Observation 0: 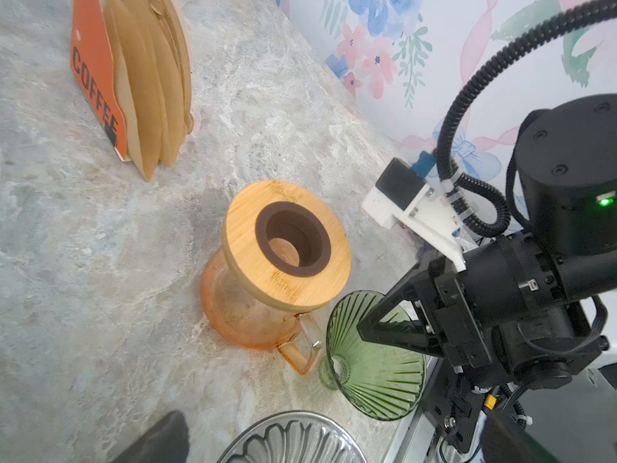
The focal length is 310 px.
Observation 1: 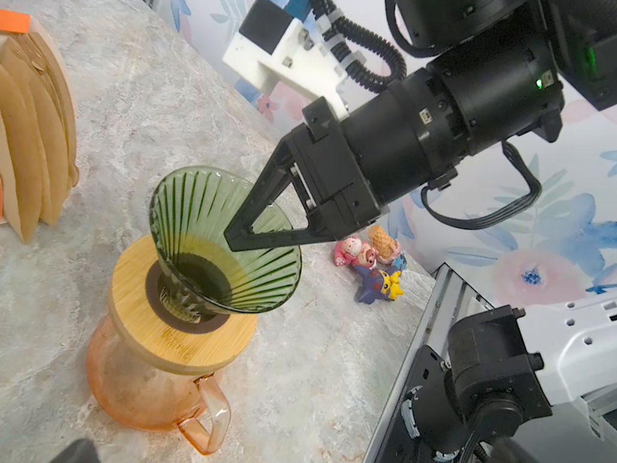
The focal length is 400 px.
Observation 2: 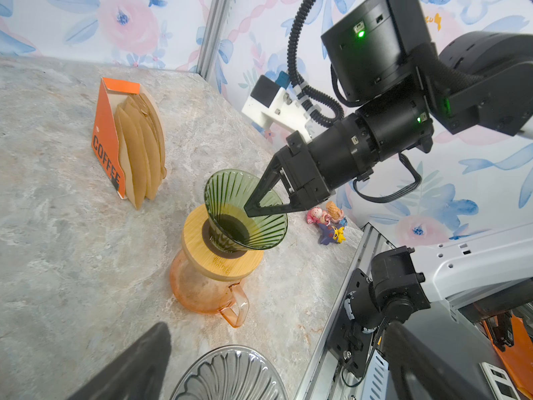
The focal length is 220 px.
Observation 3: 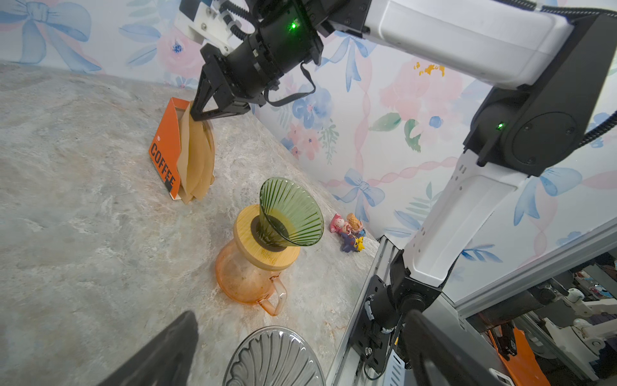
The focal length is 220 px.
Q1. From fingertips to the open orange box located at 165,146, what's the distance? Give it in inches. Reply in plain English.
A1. The Euclidean distance from the gripper fingertips to the open orange box located at 165,146 is 15.1 inches.

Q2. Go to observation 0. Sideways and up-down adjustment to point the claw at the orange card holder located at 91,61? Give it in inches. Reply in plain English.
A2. In the plane normal to the approach direction, the tool must move to align with the orange card holder located at 91,61 by 8.5 inches to the left and 4.2 inches up.

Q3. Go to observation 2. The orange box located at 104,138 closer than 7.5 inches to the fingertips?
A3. no

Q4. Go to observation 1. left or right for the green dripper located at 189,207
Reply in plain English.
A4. Aligning the TCP with the green dripper located at 189,207 requires a shift to the left.

